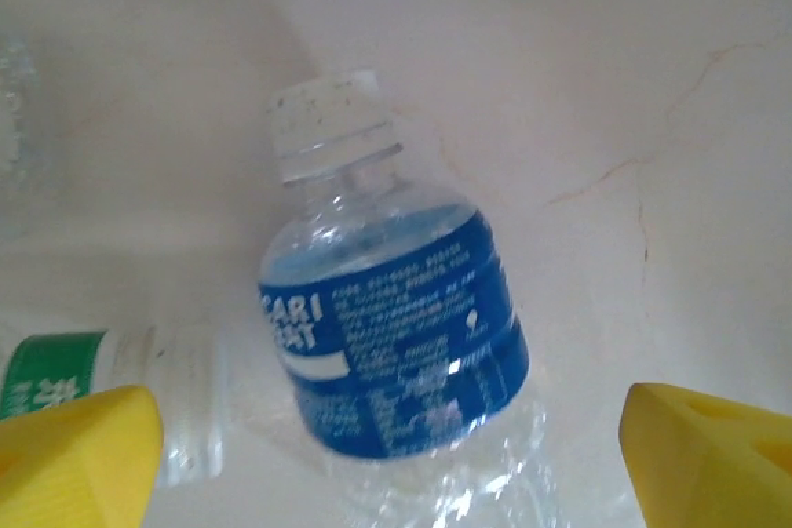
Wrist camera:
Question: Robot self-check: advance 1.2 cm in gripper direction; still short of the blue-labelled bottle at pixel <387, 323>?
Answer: yes

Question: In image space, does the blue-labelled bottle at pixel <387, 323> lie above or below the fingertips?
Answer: above

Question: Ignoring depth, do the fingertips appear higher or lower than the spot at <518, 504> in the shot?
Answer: higher

